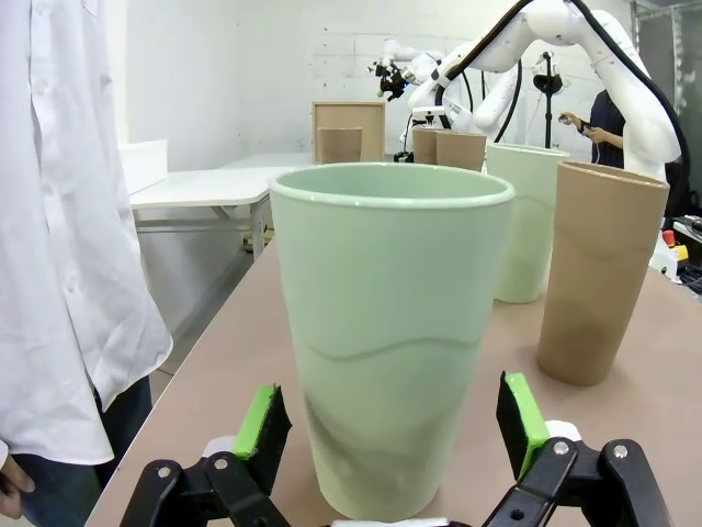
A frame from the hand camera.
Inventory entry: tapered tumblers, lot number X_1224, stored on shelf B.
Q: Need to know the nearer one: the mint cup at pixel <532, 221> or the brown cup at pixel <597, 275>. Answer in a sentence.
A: Of the mint cup at pixel <532, 221> and the brown cup at pixel <597, 275>, the shallower in depth is the brown cup.
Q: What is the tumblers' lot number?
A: X_1224
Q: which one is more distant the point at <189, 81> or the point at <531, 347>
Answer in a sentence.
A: From the camera's viewpoint, the farther of the point at <189, 81> and the point at <531, 347> is the point at <189, 81>.
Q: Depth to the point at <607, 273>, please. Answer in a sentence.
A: The photo places the point at <607, 273> at a depth of 0.223 m.
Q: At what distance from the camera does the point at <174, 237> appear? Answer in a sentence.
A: In camera coordinates, the point at <174, 237> has a depth of 2.055 m.
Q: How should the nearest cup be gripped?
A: Close the jaws gently around its sides, keeping it upright.
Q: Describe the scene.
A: Several pale green and brown cups stand on a brownish tabletop, with gripper jaws reaching toward the nearest one. A person in a white shirt stands on the left. White robot arms and another person are in the background.
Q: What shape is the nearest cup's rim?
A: Round
